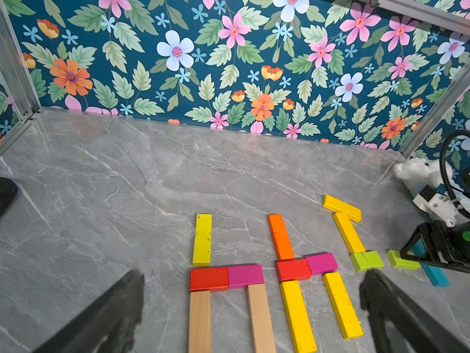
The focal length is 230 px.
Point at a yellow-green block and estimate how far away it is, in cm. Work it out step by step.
Pixel: (203, 238)
Endpoints: (201, 266), (203, 214)
Size in the image = sqrt((203 - 201)^2 + (266 - 214)^2) = 52 px
True size ≈ 8.9 cm
Distance from the camera = focal length * true size / size in the image = 230 * 8.9 / 52 = 39.4 cm
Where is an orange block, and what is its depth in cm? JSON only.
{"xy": [280, 236], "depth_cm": 44.8}
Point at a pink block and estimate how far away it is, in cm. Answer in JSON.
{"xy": [246, 276], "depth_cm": 37.6}
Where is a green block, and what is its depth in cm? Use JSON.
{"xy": [366, 260], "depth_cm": 45.4}
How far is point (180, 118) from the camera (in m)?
0.657
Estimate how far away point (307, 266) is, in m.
0.414
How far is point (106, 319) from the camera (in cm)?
6.6
